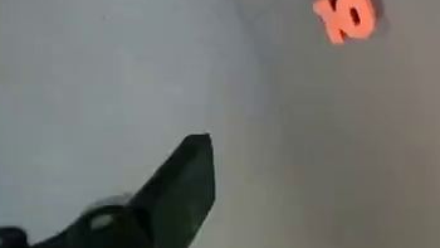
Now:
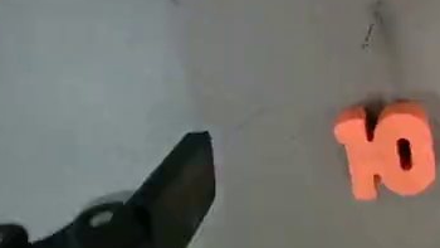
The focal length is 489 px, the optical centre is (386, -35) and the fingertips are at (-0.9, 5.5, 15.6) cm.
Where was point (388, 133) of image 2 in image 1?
[344, 5]
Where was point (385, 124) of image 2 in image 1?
[341, 0]
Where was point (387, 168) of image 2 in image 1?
[346, 25]
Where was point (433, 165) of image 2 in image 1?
[371, 20]
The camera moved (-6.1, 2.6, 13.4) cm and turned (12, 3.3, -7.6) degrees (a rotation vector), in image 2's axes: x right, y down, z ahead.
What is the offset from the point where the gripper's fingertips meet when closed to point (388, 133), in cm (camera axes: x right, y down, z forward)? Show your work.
In image 1: (344, 5)
Lens distortion: small
Without the rotation = (344, 5) rotated by (-12, -3.3, 7.6) degrees = (301, 104)
Disparity in x = 301 - 388 = -87 px
Pixels from centre = 301 - 386 = -85 px
Depth = (focal length · move right - pixels from centre · move ahead) / disparity = (489 · (-6.1) - (-85) · 13.4) / (-87) = (-2982.9 - (-1139)) / (-87) = -1843.9 / (-87) = 21.2 cm
Right of the camera = (x - centre x) · depth / focal length = (388 - 386) · 21.2 / 489 = 0.1 cm
Down from the camera = (y - centre y) · depth / focal length = (133 - (-35)) · 21.2 / 489 = 7.3 cm
From the fingertips = (right, down, depth) - fingertips = (0.1, 7.3, 21.2) - (-0.9, 5.5, 15.6) = (1.0, 1.8, 5.6) cm
Would the fingertips close on that exact spot? no
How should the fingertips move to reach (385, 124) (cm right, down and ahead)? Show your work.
In image 1: (341, 0)
Lens distortion: small
Without the rotation = (341, 0) rotated by (-12, -3.3, 7.6) degrees = (299, 98)
Disparity in x = 299 - 385 = -86 px
Pixels from centre = 299 - 386 = -87 px
Depth = (focal length · move right - pixels from centre · move ahead) / disparity = (489 · (-6.1) - (-87) · 13.4) / (-86) = (-2982.9 - (-1165.8)) / (-86) = -1817.1 / (-86) = 21.1 cm
Right of the camera = (x - centre x) · depth / focal length = (385 - 386) · 21.1 / 489 = 0.0 cm
Down from the camera = (y - centre y) · depth / focal length = (124 - (-35)) · 21.1 / 489 = 6.9 cm
From the fingertips = (right, down, depth) - fingertips = (0.0, 6.9, 21.1) - (-0.9, 5.5, 15.6) = (0.9, 1.4, 5.5) cm
Would the fingertips close on that exact spot? no
